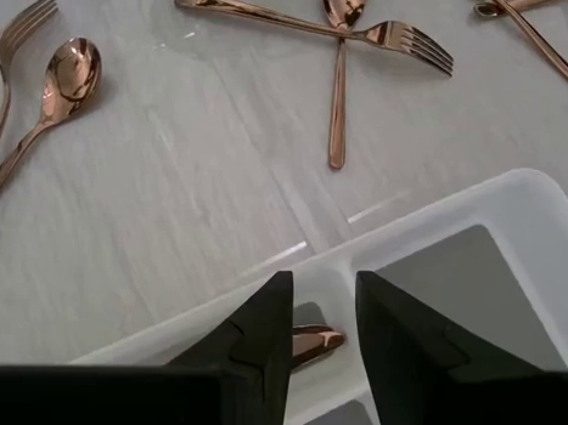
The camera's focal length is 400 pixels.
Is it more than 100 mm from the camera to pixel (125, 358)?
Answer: yes
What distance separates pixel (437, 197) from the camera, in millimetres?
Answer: 250 mm
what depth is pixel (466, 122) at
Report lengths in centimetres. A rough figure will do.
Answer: 27 cm
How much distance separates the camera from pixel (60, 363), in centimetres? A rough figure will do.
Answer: 21 cm
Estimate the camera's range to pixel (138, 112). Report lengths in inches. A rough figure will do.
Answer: 10 in
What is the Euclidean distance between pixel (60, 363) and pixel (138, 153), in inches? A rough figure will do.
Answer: 5 in
